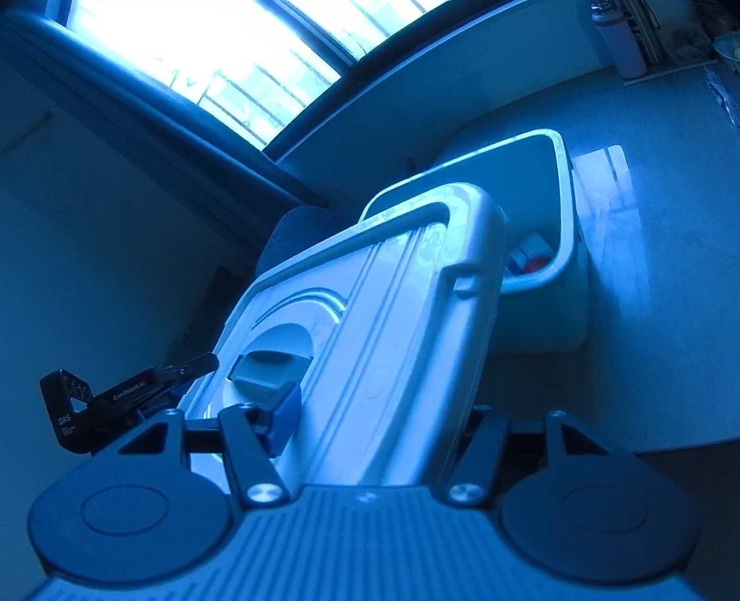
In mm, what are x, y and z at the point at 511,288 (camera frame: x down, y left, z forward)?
(-15, -109, 251)

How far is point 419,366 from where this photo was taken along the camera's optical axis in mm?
99

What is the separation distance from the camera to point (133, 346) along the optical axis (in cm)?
136.5

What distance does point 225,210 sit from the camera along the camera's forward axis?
1.175 meters

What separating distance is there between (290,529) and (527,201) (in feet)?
1.446

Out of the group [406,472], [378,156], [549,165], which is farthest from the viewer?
[378,156]

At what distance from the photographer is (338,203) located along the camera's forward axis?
126.9 centimetres

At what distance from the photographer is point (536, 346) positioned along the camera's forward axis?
14.19 inches

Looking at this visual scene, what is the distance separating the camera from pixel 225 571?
3.4cm

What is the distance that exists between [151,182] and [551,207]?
5.620ft

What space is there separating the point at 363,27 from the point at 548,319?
101.2 cm

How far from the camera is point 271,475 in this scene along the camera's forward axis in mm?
60

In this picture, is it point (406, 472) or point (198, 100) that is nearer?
point (406, 472)

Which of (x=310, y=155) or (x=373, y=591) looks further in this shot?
(x=310, y=155)

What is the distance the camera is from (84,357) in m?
1.193

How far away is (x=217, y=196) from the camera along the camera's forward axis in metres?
1.120

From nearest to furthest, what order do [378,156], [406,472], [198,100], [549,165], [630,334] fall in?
[406,472], [630,334], [549,165], [378,156], [198,100]

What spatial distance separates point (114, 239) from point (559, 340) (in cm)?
175.8

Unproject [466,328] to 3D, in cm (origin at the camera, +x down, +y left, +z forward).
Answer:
(0.6, -2.9, 10.1)

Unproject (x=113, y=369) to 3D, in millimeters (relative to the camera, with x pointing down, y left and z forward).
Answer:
(290, 1213, 1288)

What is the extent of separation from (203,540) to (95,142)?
1.933 m

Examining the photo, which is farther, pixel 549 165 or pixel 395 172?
pixel 395 172

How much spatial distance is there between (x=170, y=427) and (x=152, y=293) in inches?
66.26
